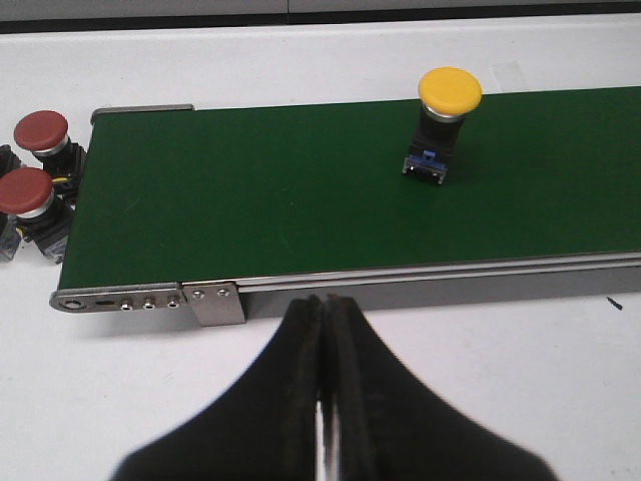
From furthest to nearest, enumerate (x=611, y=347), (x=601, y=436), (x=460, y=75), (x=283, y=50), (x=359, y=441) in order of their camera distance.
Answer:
(x=283, y=50) > (x=611, y=347) > (x=601, y=436) > (x=460, y=75) > (x=359, y=441)

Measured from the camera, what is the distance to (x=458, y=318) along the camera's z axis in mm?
372

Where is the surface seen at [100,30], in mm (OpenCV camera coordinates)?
(-240, -204, 539)

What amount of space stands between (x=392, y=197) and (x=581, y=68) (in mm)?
315

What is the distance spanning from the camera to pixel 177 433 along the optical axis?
0.064 metres

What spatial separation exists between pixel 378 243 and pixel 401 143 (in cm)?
8.9

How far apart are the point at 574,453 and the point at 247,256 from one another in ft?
0.817

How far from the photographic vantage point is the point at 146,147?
365 mm

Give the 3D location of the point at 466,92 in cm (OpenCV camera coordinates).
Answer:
(8.7, -7.5, 29.5)

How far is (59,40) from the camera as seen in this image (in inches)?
20.82

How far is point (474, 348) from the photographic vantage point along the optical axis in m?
0.360

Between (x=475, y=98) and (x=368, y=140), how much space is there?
0.097 metres

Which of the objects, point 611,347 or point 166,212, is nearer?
point 166,212

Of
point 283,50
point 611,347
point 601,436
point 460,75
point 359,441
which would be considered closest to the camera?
point 359,441

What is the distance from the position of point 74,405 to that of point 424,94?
0.306 m

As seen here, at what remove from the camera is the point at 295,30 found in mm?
546

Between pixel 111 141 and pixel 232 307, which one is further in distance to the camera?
pixel 111 141

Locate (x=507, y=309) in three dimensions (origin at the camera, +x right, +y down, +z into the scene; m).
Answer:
(0.142, 0.069, 0.376)

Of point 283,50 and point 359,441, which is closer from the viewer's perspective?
point 359,441

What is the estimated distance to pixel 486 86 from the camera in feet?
1.644

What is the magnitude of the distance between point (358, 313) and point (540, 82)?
0.478 m

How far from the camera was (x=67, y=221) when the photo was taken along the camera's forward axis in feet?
1.207

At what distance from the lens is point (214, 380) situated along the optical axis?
0.345 meters
